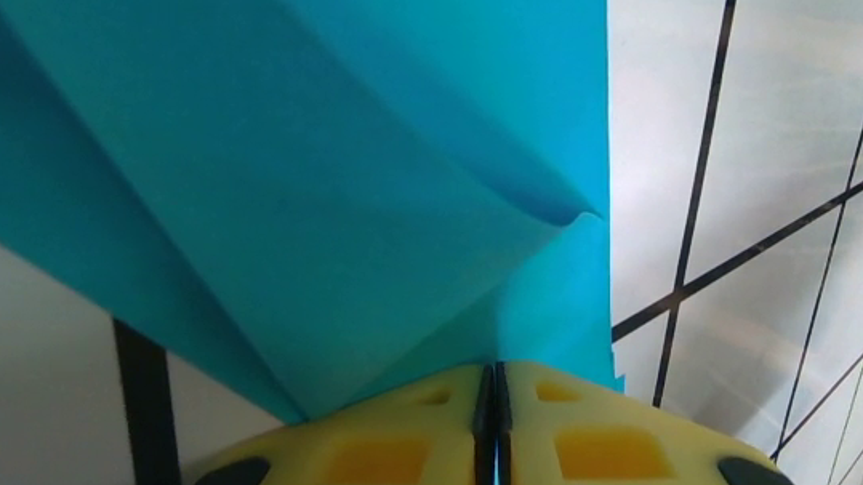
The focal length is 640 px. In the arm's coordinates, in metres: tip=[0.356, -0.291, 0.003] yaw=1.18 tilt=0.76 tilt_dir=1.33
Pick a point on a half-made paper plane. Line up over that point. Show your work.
Half-made paper plane: at (372, 58)
Spot straight below the gripper: (487, 384)
Error right in the image ≈ -0.017 m
Error up in the image ≈ 0.052 m
Image right, in the arm's axes = (cos(yaw), sin(yaw)) = (cos(1.18), sin(1.18)) = (0.381, 0.925)
Image up, in the arm's axes = (-sin(yaw), cos(yaw)) = (-0.925, 0.381)
Move = error right * image right + error up * image up = -0.017 * (0.381, 0.925) + 0.052 * (-0.925, 0.381) = (-0.055, 0.004) m
Target = tip + move = (0.356, -0.291) + (-0.055, 0.004) = (0.301, -0.287) m
Distance to move = sqrt((-0.055)^2 + 0.004^2) = 0.055 m
Already lined up (within 0.02 m)? 0.055 >= 0.02, so no
